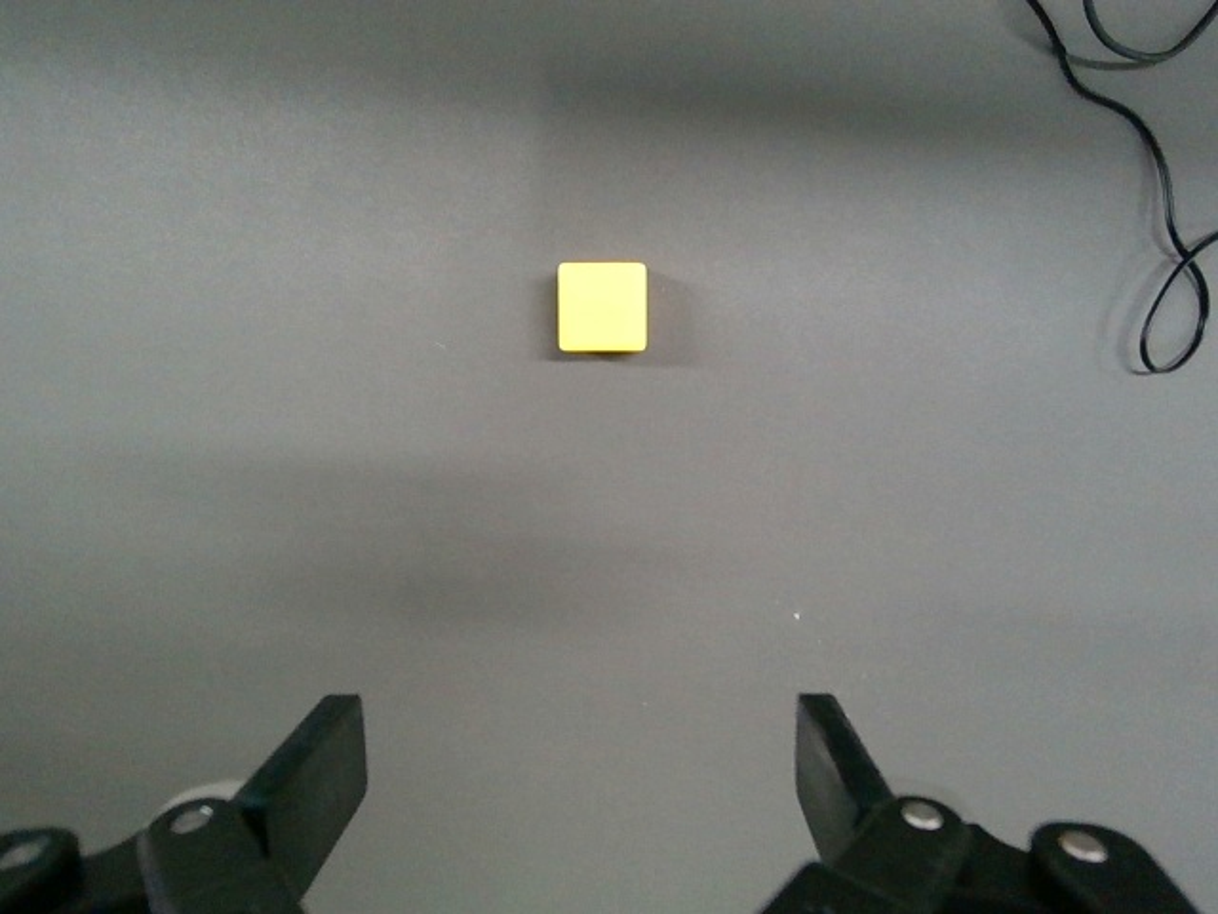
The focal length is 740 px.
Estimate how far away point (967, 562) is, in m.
0.496
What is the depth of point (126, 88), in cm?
44.8
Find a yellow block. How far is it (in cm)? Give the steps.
Position in the image: (602, 296)
Opposite edges: (558, 307), (646, 307)
Span in pixels = 646 - 558 = 88 px
Real span ~ 5.0 cm
Depth = focal length * real span / span in pixels = 740 * 5.0 / 88 = 42.0 cm
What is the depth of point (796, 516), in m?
0.493
